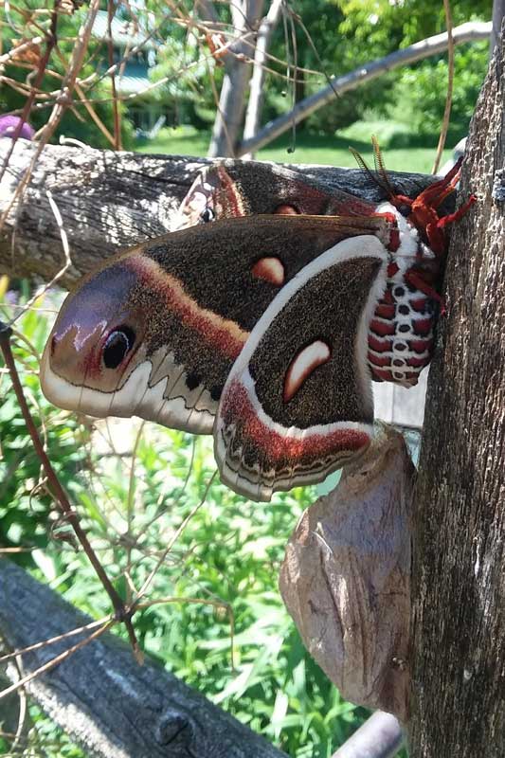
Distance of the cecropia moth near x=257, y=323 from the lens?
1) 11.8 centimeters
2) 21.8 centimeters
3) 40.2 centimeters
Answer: 2) 21.8 centimeters
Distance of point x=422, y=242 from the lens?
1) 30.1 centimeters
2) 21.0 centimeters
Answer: 2) 21.0 centimeters
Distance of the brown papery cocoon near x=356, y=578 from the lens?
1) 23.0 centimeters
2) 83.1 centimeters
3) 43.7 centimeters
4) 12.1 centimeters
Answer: 1) 23.0 centimeters
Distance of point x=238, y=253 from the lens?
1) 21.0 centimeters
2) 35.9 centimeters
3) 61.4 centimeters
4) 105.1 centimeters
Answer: 1) 21.0 centimeters
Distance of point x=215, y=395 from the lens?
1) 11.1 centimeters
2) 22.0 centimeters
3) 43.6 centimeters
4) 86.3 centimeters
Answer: 2) 22.0 centimeters
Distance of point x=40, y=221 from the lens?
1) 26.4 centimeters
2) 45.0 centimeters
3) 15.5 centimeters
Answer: 1) 26.4 centimeters
